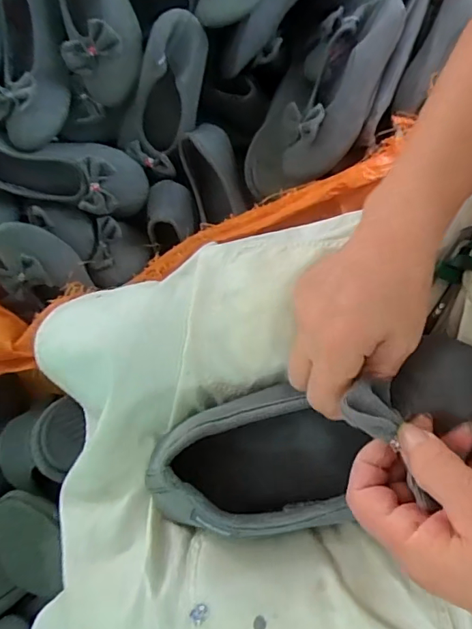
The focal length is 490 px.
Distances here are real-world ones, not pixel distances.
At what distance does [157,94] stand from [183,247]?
8.30 inches

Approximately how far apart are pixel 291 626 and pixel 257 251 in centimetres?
24.6

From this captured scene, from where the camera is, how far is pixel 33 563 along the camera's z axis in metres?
0.550

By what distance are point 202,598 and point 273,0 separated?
25.42 inches

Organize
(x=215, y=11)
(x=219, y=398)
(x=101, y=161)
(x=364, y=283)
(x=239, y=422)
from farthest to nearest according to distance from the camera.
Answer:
(x=101, y=161)
(x=215, y=11)
(x=219, y=398)
(x=239, y=422)
(x=364, y=283)

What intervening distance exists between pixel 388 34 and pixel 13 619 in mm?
790

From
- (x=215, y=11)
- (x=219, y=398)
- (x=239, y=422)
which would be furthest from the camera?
(x=215, y=11)

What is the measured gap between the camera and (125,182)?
671mm

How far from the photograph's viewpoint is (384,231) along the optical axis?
0.278m

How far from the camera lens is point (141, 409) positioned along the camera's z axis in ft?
1.187

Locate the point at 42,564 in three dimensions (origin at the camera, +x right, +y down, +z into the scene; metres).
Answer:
(-0.198, 0.258, 0.542)

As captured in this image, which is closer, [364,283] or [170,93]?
[364,283]

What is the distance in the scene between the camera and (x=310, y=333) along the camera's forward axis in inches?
11.45

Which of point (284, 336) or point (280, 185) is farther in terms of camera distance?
point (280, 185)

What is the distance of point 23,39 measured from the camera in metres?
0.727

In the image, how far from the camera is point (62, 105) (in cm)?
69.2

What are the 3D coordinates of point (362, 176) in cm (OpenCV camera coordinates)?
(14.1, -15.3, 52.4)

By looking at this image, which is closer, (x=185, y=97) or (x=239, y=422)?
(x=239, y=422)

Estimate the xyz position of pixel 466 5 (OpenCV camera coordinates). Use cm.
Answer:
(28.9, -38.7, 57.1)

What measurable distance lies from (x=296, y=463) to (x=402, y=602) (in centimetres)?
10.2

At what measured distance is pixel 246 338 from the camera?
34.3 centimetres

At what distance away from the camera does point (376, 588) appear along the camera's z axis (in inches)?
11.57

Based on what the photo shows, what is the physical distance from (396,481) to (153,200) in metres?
0.518
